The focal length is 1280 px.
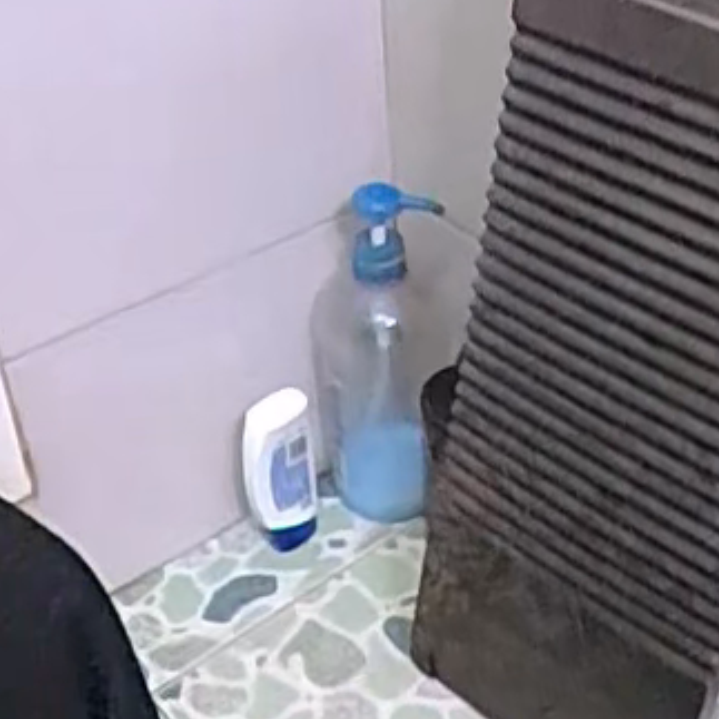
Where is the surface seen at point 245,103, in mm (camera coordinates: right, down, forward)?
(-90, -202, 1003)

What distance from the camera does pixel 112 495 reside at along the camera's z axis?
35.65 inches

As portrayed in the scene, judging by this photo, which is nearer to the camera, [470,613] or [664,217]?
[664,217]

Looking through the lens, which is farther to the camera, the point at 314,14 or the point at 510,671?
the point at 314,14

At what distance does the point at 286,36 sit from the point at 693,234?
442mm

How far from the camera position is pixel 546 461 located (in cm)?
69.0

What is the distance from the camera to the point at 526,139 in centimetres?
62.4

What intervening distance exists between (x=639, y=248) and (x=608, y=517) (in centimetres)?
15.4

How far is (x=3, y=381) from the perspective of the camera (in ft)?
2.539

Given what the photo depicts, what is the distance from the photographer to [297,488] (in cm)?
88.2

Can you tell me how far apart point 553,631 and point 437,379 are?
0.645 feet

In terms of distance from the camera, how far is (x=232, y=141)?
3.176ft

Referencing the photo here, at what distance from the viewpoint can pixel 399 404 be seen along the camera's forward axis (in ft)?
2.970

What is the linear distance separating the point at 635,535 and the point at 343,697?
25.3cm

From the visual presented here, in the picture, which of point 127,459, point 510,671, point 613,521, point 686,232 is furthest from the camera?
point 127,459

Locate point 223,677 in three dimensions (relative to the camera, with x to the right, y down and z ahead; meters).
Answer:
(-0.085, 0.201, 0.829)

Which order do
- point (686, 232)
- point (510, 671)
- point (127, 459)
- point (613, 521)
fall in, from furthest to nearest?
point (127, 459) > point (510, 671) > point (613, 521) > point (686, 232)

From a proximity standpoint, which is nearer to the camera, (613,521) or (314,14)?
(613,521)

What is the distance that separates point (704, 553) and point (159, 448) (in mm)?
386

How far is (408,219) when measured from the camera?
83.5cm

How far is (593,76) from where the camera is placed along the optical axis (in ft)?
1.909

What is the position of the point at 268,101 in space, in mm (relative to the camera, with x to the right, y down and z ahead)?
(-73, -205, 1008)

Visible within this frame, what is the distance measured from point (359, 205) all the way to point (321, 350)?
0.106 metres
